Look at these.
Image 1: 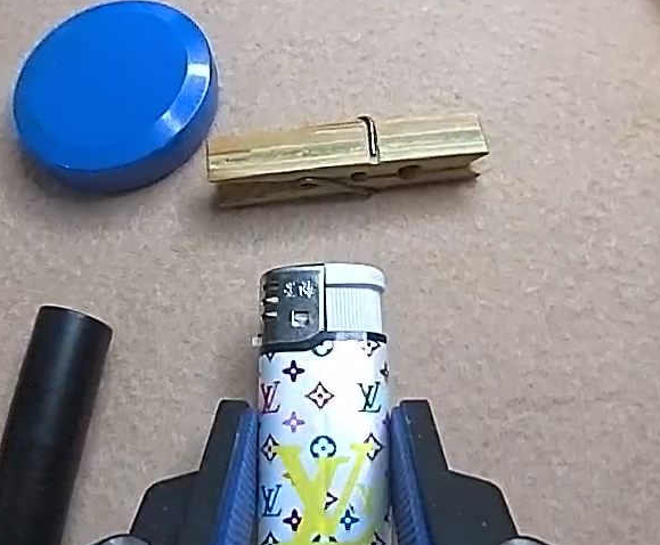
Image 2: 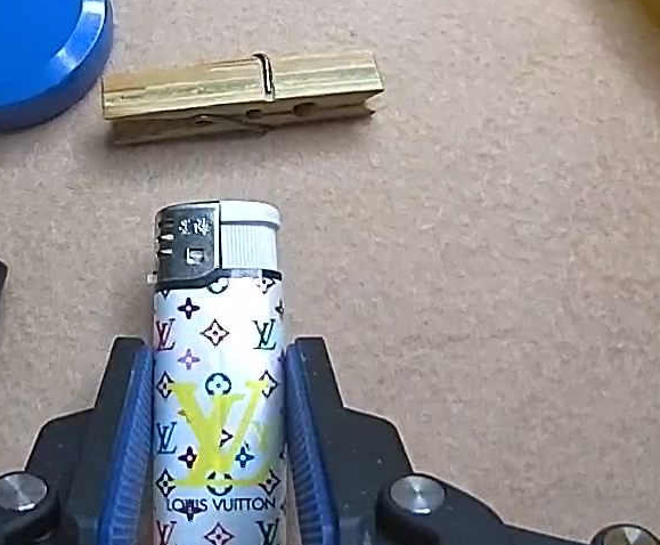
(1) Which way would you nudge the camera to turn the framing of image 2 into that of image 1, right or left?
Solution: left
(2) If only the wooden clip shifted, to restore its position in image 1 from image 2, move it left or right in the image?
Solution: right
